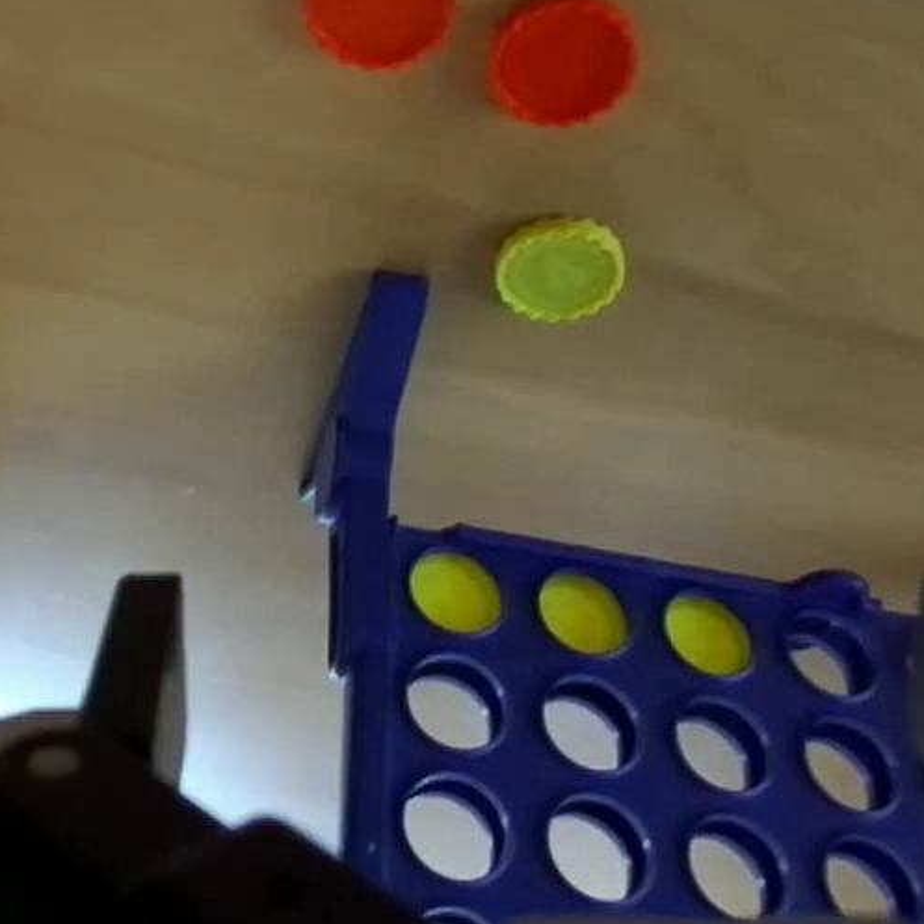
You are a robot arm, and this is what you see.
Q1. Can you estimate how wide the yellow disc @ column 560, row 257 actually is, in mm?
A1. I'd put it at 32 millimetres.

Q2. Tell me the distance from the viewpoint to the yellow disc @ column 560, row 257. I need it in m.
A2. The camera is 0.342 metres from the yellow disc @ column 560, row 257.

